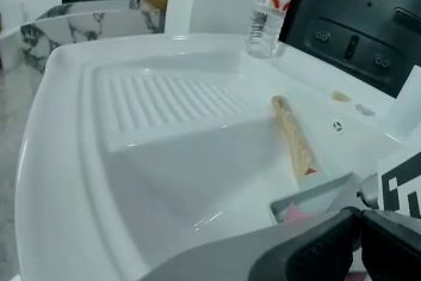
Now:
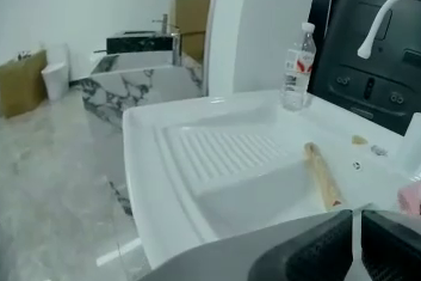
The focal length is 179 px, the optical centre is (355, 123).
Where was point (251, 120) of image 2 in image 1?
[206, 66]
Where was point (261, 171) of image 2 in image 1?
[210, 125]
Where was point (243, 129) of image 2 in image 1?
[195, 76]
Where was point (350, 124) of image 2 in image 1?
[330, 79]
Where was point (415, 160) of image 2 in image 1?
[409, 124]
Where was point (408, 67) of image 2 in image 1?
[398, 28]
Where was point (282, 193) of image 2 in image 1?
[239, 157]
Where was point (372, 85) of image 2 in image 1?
[356, 44]
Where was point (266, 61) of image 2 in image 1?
[233, 0]
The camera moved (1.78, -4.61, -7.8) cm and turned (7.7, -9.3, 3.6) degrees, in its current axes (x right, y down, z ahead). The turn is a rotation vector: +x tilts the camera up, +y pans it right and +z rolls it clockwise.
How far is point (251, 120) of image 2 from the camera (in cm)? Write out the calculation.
Match in image 1: (206, 66)
Lens distortion: too large to triangulate
Depth by eye ≈ 42.5 cm
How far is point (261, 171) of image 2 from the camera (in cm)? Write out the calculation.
Match in image 1: (210, 125)
Lens distortion: too large to triangulate
Depth by eye ≈ 29.8 cm
